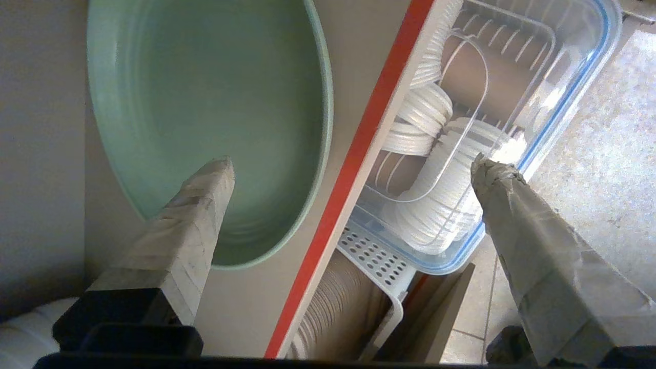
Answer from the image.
Along the viewing direction, how far away is pixel [395, 301]? 43.8 cm.
How big is the depth gap between pixel [603, 236] and the dish at [204, 102]? 31.4 cm.
Depth reading at pixel [332, 109]? 14.9 cm.
Which is nearest the camera out of pixel [354, 165] and pixel [75, 87]? Pixel [354, 165].
